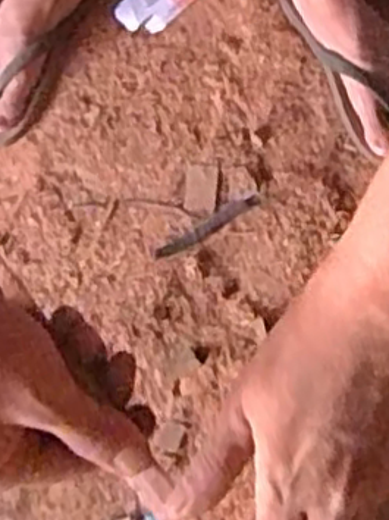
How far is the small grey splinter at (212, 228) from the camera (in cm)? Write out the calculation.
Endpoints: (159, 258), (258, 194)
Actual span ≈ 13.0 cm
Span in the image = sqrt((258 - 159)^2 + (258 - 194)^2) = 118 px
Focal length ≈ 900 px
Depth = focal length * actual span / span in the image = 900 * 13.0 / 118 = 99.2 cm
